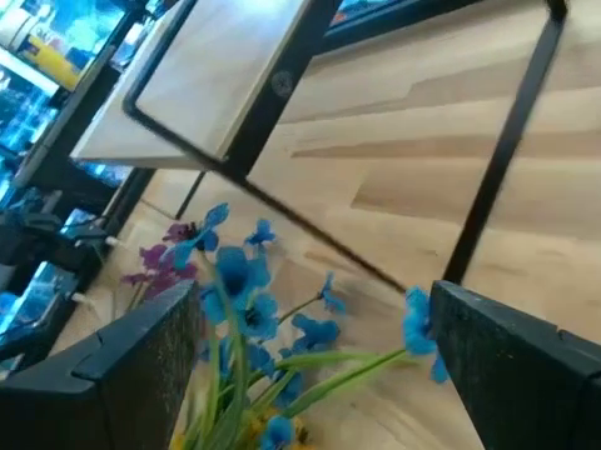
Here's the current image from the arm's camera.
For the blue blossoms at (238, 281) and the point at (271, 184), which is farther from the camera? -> the point at (271, 184)
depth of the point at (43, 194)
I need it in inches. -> roughly 45.6 in
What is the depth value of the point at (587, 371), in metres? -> roughly 0.062 m
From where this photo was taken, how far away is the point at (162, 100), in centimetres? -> roughly 23.1 cm
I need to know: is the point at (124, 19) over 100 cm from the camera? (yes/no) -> yes
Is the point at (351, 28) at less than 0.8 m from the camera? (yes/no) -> yes
